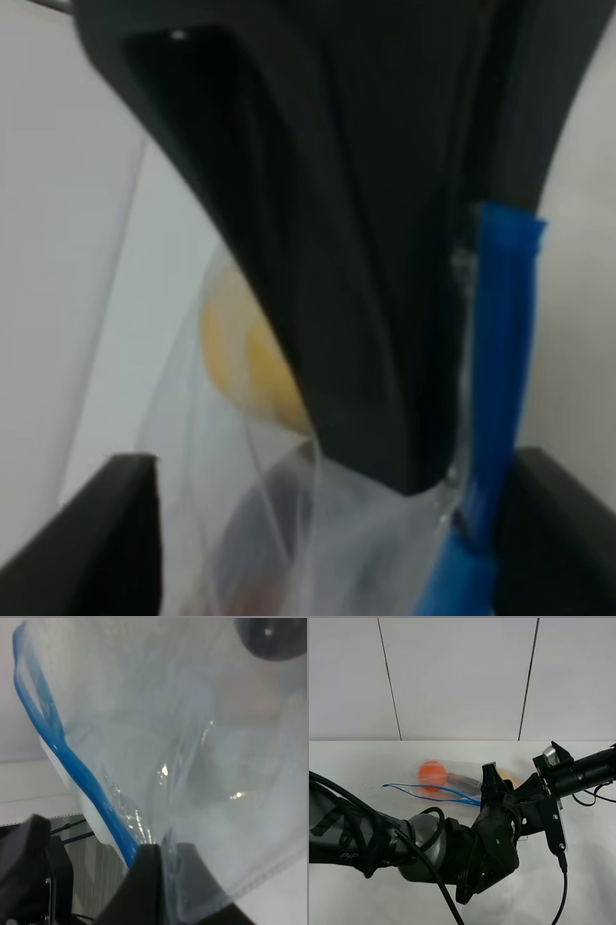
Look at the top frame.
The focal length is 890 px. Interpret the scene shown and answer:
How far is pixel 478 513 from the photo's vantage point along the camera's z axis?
5.00 inches

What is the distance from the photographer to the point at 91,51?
0.12m

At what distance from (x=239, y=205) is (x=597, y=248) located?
148mm

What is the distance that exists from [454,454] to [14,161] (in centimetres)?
40.4

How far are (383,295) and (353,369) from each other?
0.02 metres

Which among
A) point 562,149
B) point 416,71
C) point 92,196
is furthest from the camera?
point 92,196

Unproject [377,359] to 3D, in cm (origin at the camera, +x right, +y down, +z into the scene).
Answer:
(0.9, 0.7, 11.8)

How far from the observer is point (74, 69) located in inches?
19.41

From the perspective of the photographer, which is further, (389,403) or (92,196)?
(92,196)

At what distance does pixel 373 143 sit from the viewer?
95mm

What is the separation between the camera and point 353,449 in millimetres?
137

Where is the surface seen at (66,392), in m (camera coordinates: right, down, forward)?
(-0.130, 0.046, 0.479)

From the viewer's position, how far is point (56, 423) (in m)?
0.48

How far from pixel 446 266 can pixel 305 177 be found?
2.1 cm

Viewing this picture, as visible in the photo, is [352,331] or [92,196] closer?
[352,331]

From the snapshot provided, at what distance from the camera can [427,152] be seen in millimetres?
100

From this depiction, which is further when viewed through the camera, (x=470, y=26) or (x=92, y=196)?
(x=92, y=196)

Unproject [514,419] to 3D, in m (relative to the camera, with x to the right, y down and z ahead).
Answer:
(0.028, 0.015, 0.121)

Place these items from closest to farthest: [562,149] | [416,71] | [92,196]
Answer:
[416,71] < [562,149] < [92,196]

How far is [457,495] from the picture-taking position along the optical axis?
0.431 feet

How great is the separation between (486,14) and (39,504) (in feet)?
1.42

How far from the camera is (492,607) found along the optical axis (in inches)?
5.17

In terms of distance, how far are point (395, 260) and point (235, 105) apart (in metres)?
0.03
